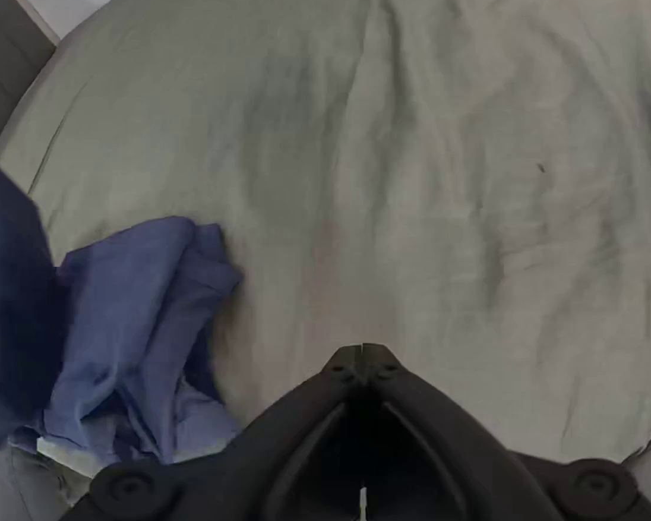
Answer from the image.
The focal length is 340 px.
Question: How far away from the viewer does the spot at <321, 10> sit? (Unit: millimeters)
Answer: About 288 millimeters

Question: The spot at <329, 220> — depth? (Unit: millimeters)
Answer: About 199 millimeters

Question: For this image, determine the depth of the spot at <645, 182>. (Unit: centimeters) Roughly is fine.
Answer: About 14 centimeters

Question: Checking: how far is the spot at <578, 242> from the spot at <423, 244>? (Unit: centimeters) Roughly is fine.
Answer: About 9 centimeters

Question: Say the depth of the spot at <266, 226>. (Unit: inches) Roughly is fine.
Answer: About 8 inches

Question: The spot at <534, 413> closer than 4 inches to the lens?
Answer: No

